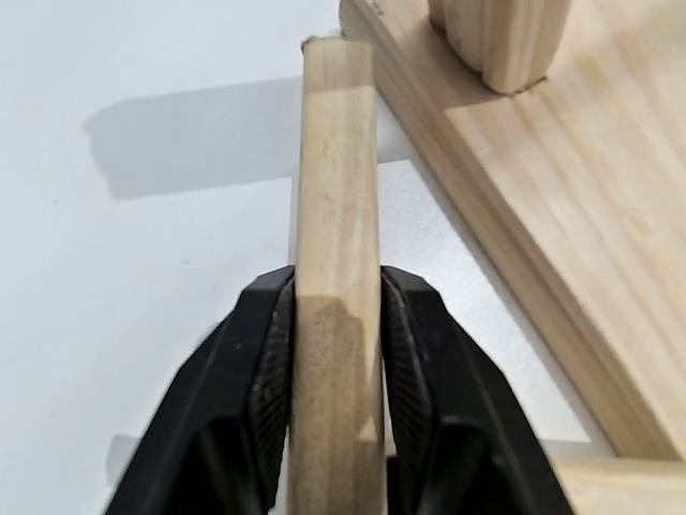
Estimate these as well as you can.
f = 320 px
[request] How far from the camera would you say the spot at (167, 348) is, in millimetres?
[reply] 114
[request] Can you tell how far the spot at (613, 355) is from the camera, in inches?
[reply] 3.2
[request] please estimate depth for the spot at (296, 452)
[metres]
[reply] 0.074
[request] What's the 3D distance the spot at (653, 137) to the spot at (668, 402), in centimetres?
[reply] 7.1
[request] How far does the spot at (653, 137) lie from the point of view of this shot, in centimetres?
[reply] 9.0
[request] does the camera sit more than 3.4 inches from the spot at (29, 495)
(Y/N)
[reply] Y
